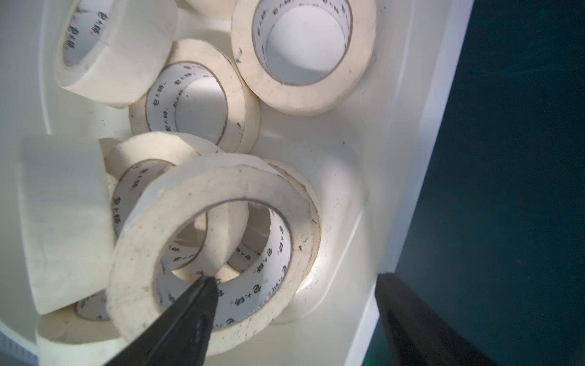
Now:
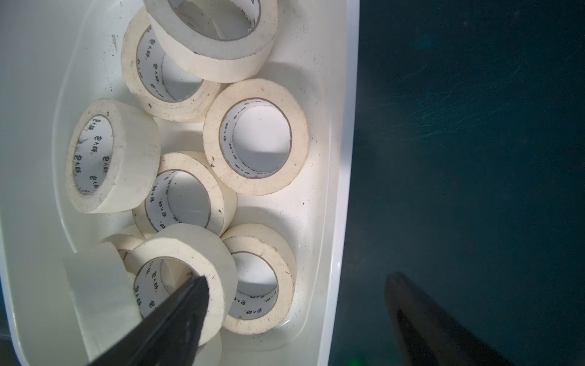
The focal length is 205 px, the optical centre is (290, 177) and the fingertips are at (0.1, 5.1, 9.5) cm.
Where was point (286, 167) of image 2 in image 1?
[336, 75]
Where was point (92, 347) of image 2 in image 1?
[33, 245]
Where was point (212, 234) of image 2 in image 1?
[224, 151]
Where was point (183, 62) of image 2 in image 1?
out of view
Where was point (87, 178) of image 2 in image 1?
[79, 52]
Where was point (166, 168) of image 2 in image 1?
[179, 59]
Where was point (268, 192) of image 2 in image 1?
[307, 106]
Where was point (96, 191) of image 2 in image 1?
[84, 58]
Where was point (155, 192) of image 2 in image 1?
[161, 95]
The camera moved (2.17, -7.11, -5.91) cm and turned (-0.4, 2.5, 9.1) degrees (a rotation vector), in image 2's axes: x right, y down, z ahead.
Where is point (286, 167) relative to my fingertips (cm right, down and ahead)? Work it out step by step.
Same point in image 1: (336, 75)
Lens distortion: small
With the camera's turn undone = (336, 75) rotated by (0.4, -2.5, -9.1) degrees = (310, 69)
Shift in y = 69 - 167 = -98 px
Pixels from centre = 69 - 177 = -108 px
Depth = (focal length * move down - pixels from centre * move ahead) / shift = (205 * (-7.11) - (-108) * (-5.91)) / (-98) = (-1457.55 - 638.28) / (-98) = -2095.83 / (-98) = 21.4 cm
Right of the camera ≈ -0.5 cm
Down from the camera ≈ -0.9 cm
Offset = (right, down, depth) - fingertips = (-0.5, -0.9, 21.4) - (0.1, 5.1, 9.5) = (-0.6, -6.0, 11.9) cm
Would closing now pinch that exact spot? no
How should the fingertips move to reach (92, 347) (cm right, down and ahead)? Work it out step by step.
Same point in image 1: (33, 245)
Lens distortion: small
With the camera's turn undone = (33, 245) rotated by (0.4, -2.5, -9.1) degrees = (25, 290)
Shift in x = 25 - 92 = -67 px
Pixels from centre = 25 - 290 = -265 px
Depth = (focal length * move right - pixels from centre * move ahead) / shift = (205 * 2.17 - (-265) * (-5.91)) / (-67) = (444.85 - 1566.15) / (-67) = -1121.3 / (-67) = 16.7 cm
Right of the camera ≈ -16.2 cm
Down from the camera ≈ 12.9 cm
Offset = (right, down, depth) - fingertips = (-16.2, 12.9, 16.7) - (0.1, 5.1, 9.5) = (-16.3, 7.8, 7.2) cm
Would closing now pinch that exact spot? no
